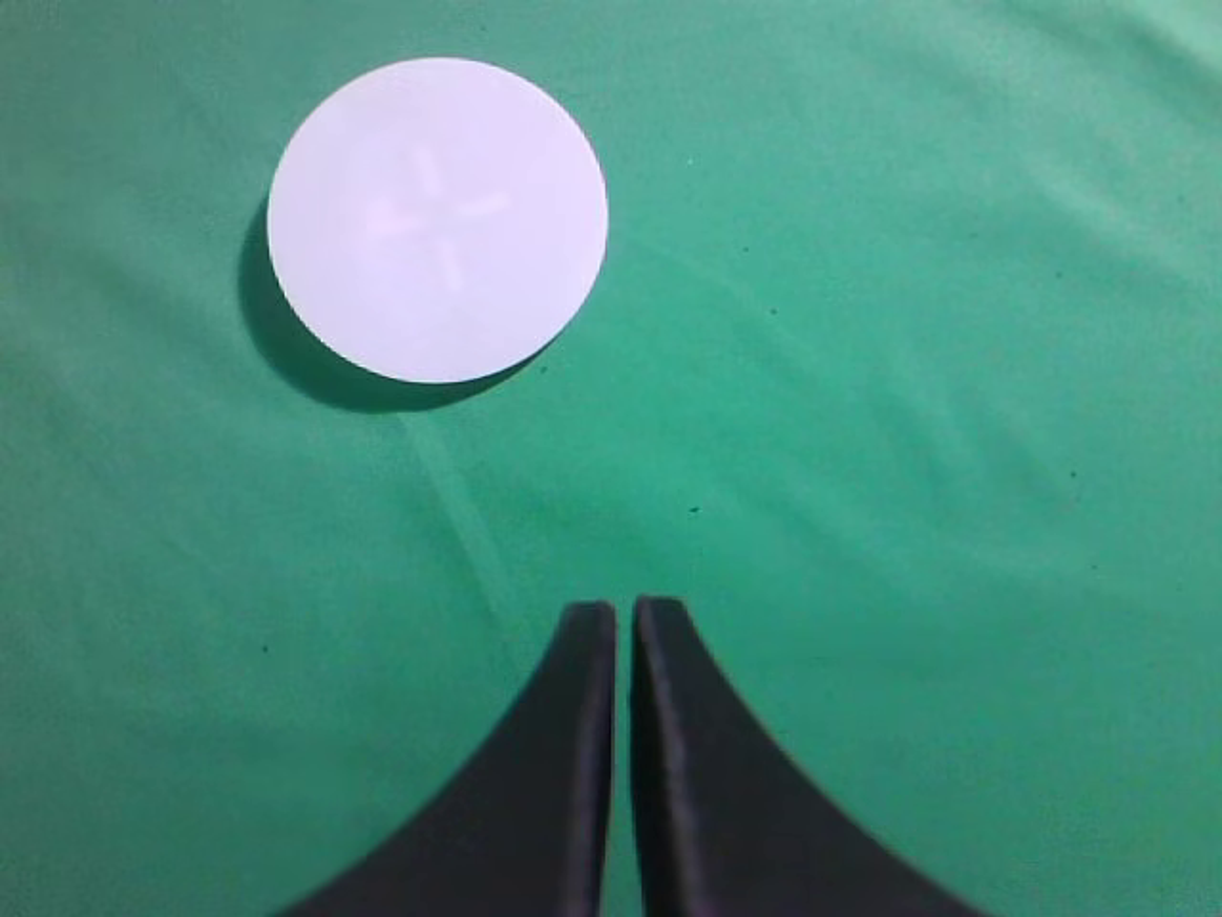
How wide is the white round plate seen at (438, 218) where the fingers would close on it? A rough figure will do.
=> 12 cm.
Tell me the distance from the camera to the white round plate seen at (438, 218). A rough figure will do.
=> 33 cm.
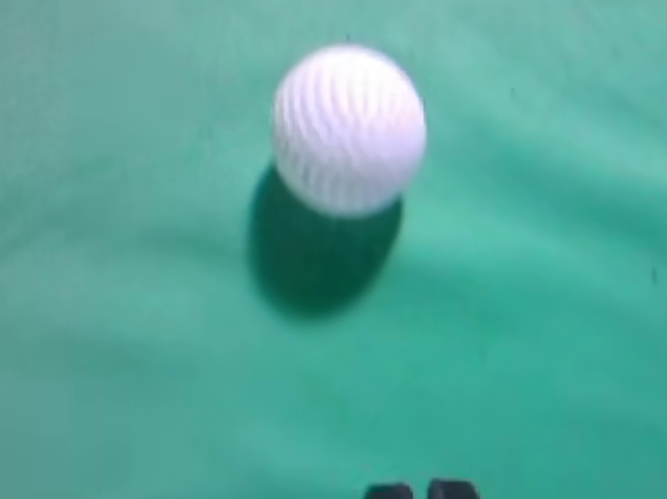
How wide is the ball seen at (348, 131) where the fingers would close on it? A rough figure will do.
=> 4 cm.
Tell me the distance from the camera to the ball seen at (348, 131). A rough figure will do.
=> 21 cm.
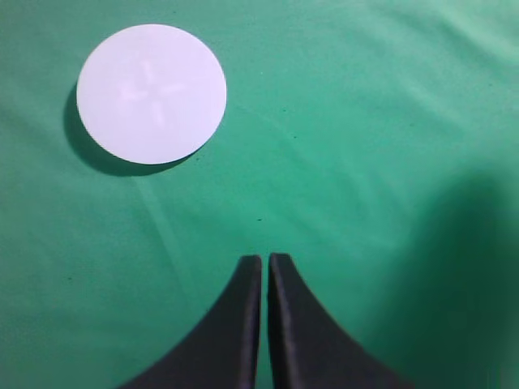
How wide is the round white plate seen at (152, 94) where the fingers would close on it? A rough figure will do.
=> 12 cm.
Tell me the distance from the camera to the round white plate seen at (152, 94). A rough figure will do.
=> 33 cm.
